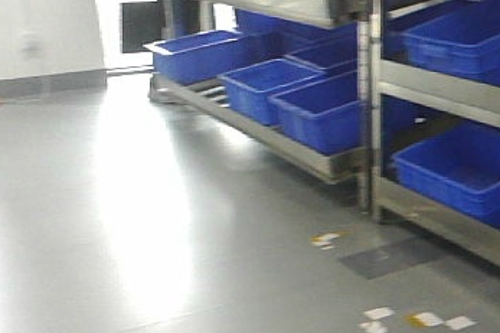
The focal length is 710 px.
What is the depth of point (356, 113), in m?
2.501
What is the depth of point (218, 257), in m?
2.302
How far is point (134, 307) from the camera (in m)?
2.015
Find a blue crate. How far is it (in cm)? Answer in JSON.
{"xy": [258, 78], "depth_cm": 308.3}
